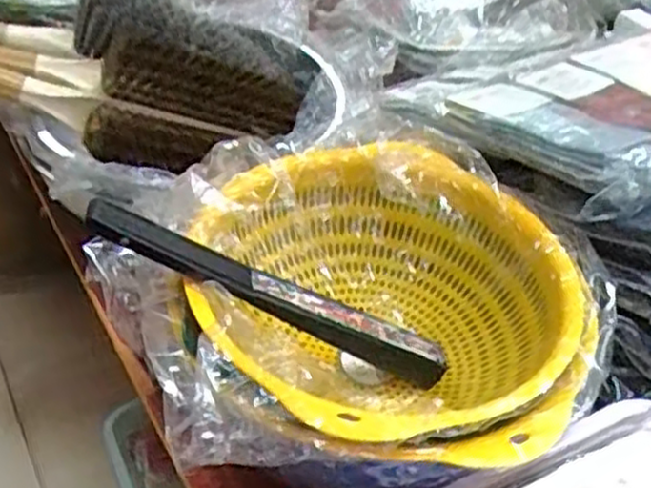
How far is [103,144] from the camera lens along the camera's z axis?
63.9cm

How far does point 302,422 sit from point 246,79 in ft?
1.317

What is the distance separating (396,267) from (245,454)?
0.818 ft

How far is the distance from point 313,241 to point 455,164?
12.4cm

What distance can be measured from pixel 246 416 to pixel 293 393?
27 mm

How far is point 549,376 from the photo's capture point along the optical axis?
441mm

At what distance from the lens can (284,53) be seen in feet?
2.581

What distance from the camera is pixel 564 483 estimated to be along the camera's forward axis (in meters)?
0.439

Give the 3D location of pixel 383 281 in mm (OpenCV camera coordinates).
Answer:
(47, 30, 615)

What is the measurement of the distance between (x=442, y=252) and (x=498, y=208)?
61 mm

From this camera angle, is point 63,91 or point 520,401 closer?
point 520,401

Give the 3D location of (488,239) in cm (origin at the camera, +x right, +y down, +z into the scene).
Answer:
(12.3, -0.3, 57.3)

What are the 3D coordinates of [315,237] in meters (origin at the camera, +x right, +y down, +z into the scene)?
(-0.008, -0.005, 0.597)

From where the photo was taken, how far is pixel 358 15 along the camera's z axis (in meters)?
0.961

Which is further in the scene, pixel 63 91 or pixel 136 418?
pixel 136 418

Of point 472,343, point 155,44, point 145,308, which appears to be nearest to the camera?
point 145,308

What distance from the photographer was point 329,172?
58.0 centimetres

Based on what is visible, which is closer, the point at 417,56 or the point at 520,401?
the point at 520,401

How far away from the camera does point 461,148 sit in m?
0.576

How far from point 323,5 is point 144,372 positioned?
63.3 cm

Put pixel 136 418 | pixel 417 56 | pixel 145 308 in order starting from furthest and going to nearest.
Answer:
pixel 136 418
pixel 417 56
pixel 145 308

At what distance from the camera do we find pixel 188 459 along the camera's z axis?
0.403 m

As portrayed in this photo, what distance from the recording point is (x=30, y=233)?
48.65 inches
